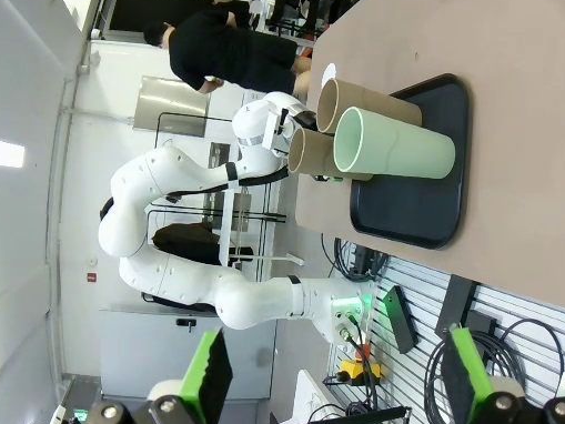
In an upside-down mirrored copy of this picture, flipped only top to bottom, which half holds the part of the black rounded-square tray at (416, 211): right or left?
Right.
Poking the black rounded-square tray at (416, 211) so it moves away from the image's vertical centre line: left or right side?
Left.
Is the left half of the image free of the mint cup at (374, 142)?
Yes.
